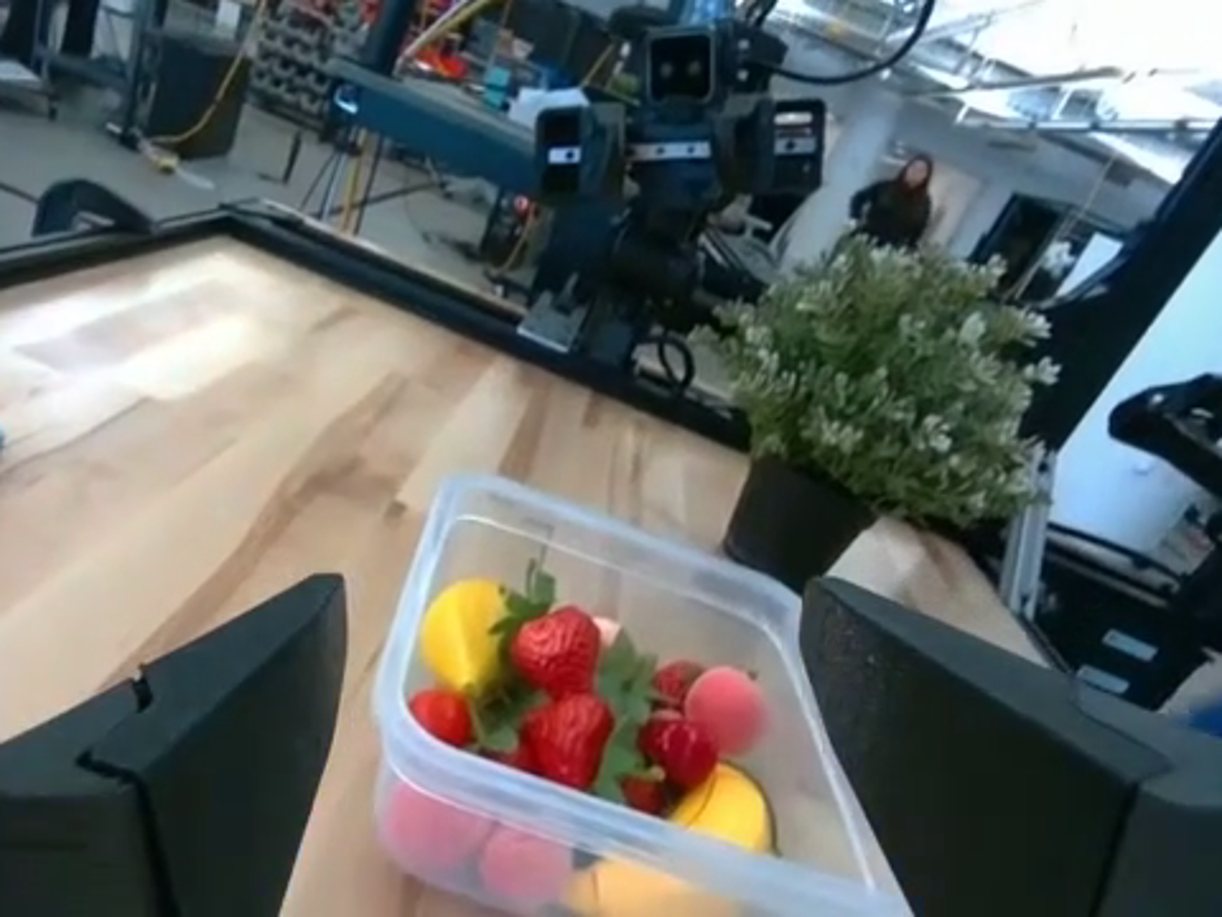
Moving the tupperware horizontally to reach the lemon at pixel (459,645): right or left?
left
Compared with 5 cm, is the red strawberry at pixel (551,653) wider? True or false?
false
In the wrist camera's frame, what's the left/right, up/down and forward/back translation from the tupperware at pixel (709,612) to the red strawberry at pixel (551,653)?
left 7.5 cm; down 0.1 cm; back 7.6 cm
